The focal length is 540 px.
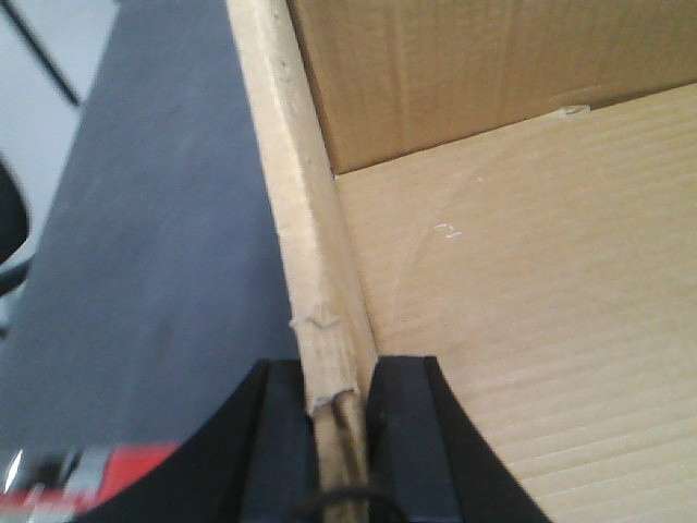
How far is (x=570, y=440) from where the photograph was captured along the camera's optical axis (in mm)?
246

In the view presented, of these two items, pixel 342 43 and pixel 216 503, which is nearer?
pixel 216 503

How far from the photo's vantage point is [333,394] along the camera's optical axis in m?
0.088

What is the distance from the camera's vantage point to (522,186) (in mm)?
308

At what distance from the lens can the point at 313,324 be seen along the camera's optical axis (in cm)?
9.8

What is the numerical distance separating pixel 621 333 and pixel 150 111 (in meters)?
0.544

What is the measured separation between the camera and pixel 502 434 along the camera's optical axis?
0.250m

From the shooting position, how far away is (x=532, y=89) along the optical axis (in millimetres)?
305

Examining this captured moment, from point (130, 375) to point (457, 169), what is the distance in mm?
296

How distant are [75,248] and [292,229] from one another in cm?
46.0

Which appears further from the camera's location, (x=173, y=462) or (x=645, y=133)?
(x=645, y=133)

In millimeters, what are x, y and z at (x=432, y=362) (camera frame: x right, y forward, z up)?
(18, 101, -23)

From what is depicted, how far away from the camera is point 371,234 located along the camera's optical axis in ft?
1.002

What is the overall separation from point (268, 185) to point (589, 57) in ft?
0.816

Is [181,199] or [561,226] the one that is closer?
[561,226]

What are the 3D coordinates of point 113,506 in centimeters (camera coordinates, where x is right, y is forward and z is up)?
(-2.6, 6.4, -3.2)

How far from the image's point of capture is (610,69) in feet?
0.991
